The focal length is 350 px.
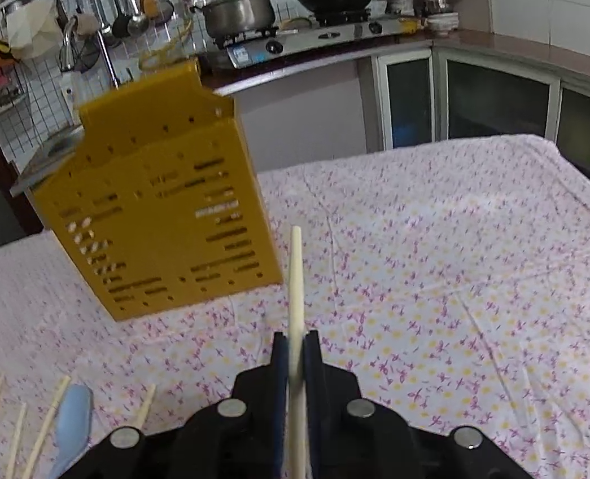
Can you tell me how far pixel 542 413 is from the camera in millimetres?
137

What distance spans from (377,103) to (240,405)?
1.279 metres

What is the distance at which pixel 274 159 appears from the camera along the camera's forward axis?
1.158 meters

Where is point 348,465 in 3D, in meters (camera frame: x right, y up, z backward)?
(0.012, -0.050, -0.064)

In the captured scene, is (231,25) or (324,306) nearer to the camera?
(324,306)

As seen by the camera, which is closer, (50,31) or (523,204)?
(523,204)

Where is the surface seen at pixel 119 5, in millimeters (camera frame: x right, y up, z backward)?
(-656, 888, -963)

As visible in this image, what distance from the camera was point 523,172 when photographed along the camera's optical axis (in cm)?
31.5

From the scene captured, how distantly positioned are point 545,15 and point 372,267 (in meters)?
1.710

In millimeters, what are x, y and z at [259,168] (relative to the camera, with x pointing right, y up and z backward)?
(-119, 236, -1146)

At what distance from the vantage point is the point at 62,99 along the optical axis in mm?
1104

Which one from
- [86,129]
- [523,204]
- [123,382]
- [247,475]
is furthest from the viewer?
[523,204]

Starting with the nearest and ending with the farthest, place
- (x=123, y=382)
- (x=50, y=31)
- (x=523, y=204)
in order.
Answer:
(x=123, y=382) < (x=523, y=204) < (x=50, y=31)

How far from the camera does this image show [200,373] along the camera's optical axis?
21.0 centimetres

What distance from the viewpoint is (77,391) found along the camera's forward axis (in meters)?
0.198

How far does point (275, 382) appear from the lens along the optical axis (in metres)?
0.092

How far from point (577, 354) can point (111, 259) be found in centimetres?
32.4

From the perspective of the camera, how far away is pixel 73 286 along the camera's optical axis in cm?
31.1

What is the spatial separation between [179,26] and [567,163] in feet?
4.715

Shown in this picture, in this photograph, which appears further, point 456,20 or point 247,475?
point 456,20

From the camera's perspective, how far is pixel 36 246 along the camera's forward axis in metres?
0.407

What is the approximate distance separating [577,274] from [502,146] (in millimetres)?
220
